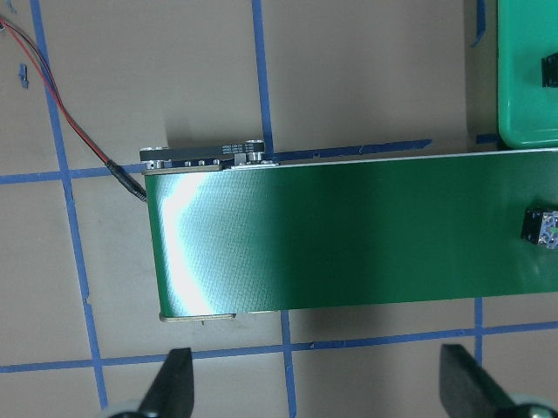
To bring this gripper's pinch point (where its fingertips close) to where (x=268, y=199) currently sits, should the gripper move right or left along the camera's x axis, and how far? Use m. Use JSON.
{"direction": "left", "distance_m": 0.026}

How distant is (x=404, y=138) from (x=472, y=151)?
8.1cm

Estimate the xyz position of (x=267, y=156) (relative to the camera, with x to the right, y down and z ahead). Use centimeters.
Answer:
(-1.6, -6.3, 46.8)

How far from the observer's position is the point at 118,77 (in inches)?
17.80

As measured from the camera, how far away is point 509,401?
0.111m

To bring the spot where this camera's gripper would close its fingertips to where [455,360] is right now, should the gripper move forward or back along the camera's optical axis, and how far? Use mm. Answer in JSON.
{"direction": "back", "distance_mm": 28}

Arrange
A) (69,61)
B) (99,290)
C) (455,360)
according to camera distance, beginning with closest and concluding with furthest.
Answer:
(455,360), (69,61), (99,290)

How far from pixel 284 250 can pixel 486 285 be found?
21.2 centimetres

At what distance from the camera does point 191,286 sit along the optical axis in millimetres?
419

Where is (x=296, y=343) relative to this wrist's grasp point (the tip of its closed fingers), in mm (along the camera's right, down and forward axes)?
(6, 110, 348)

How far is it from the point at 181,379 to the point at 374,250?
0.310 meters

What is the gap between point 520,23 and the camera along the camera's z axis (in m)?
0.443

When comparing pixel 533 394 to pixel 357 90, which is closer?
pixel 357 90

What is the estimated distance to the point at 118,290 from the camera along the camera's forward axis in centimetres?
49.5

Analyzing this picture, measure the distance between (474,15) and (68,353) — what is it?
0.627m

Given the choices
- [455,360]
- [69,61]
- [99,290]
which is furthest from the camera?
[99,290]

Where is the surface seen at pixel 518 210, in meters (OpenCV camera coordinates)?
(0.239, 0.000, 0.407)

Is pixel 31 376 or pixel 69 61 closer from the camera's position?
pixel 69 61

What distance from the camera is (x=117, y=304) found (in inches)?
19.62

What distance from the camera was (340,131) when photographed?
46.4 cm

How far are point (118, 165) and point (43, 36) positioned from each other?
0.528 feet

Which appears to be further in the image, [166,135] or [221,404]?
[221,404]

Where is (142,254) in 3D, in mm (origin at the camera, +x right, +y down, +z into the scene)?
(-167, 53, 487)

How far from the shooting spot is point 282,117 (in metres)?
0.461

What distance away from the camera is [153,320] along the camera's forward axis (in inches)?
19.76

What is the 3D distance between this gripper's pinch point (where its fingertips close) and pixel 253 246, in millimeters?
256

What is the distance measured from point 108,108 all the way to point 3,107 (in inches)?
4.72
